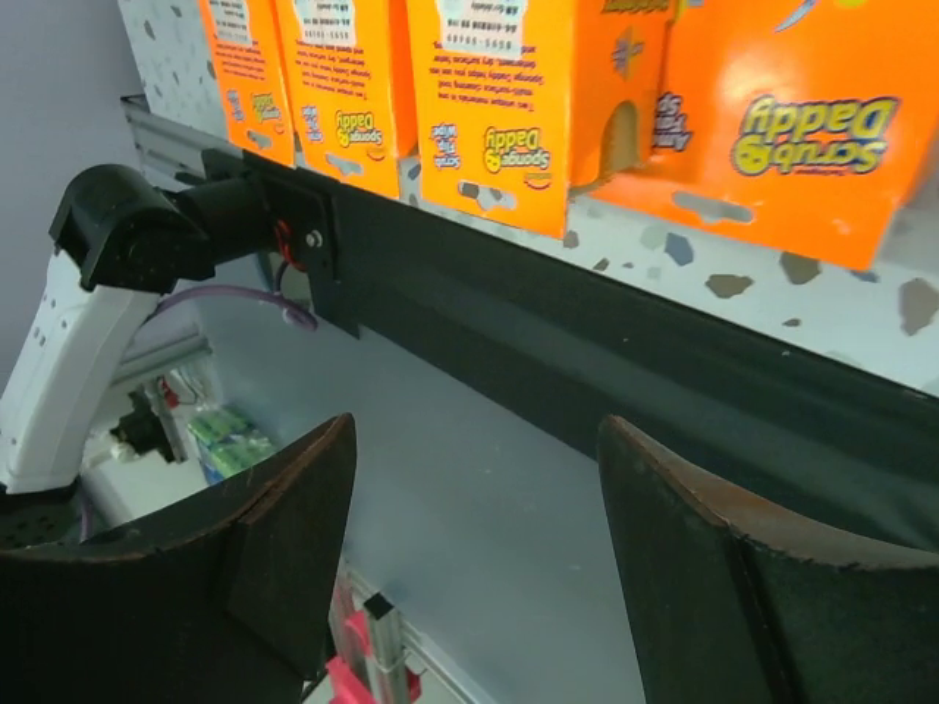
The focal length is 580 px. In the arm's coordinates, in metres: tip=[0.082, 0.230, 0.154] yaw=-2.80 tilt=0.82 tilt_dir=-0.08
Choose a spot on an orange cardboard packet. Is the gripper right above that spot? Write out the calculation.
Orange cardboard packet: at (239, 25)
Where the gripper would land: (729, 265)
Gap right in the image ≈ -0.200 m
Gap up in the image ≈ 0.083 m
Image right, in the arm's axes = (cos(yaw), sin(yaw)) = (cos(-2.80), sin(-2.80)) = (-0.942, -0.335)
Image up, in the arm's axes = (-sin(yaw), cos(yaw)) = (0.335, -0.942)
Move = gap right · image right + gap up · image up = -0.200 · (-0.942, -0.335) + 0.083 · (0.335, -0.942) = (0.216, -0.011) m
Goal = tip + move = (0.082, 0.230) + (0.216, -0.011) = (0.298, 0.219) m
Distance to move = √(0.216² + (-0.011)²) = 0.216 m
Lined up (within 0.02 m)? 0.216 ≥ 0.02, so no
